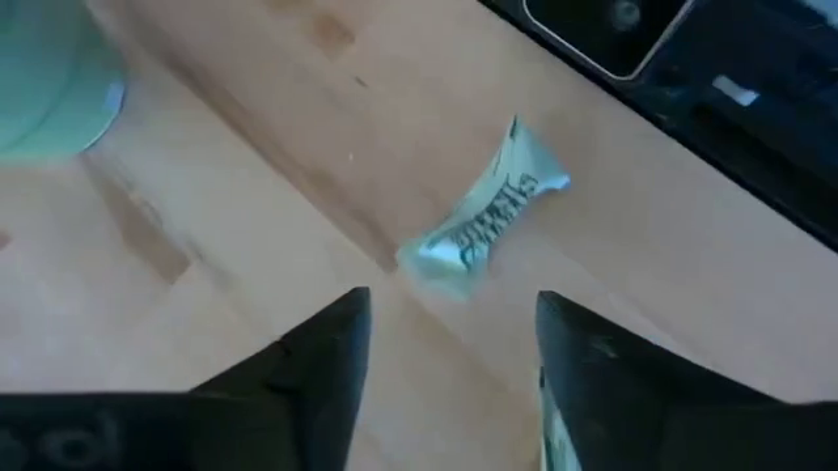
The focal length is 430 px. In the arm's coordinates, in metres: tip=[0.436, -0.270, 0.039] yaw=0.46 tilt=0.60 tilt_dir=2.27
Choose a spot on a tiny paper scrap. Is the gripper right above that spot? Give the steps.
Tiny paper scrap: pixel (443, 257)
Spot straight below the gripper: (468, 318)
Offset right in the picture ~ -0.008 m
Offset up in the picture ~ 0.020 m
Picture right, in the arm's axes = (cos(yaw), sin(yaw)) = (cos(0.46), sin(0.46)) = (0.896, 0.444)
Picture up, in the arm's axes = (-sin(yaw), cos(yaw)) = (-0.444, 0.896)
Move = offset right * picture right + offset up * picture up = -0.008 * (0.896, 0.444) + 0.020 * (-0.444, 0.896) = (-0.016, 0.014) m
Goal = tip + move = (0.436, -0.270) + (-0.016, 0.014) = (0.420, -0.256) m
Length of the move = sqrt((-0.016)**2 + 0.014**2) = 0.021 m
Lined up (within 0.02 m)? 0.021 >= 0.02, so no
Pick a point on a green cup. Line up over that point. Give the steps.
Green cup: pixel (62, 84)
Spot straight below the gripper: (468, 318)
Offset right in the picture ~ -0.130 m
Offset up in the picture ~ 0.074 m
Picture right, in the arm's axes = (cos(yaw), sin(yaw)) = (cos(0.46), sin(0.46)) = (0.896, 0.444)
Picture up, in the arm's axes = (-sin(yaw), cos(yaw)) = (-0.444, 0.896)
Move = offset right * picture right + offset up * picture up = -0.130 * (0.896, 0.444) + 0.074 * (-0.444, 0.896) = (-0.149, 0.009) m
Goal = tip + move = (0.436, -0.270) + (-0.149, 0.009) = (0.287, -0.261) m
Length of the move = sqrt((-0.149)**2 + 0.009**2) = 0.149 m
Lined up to begin with (within 0.02 m)? 0.149 >= 0.02, so no
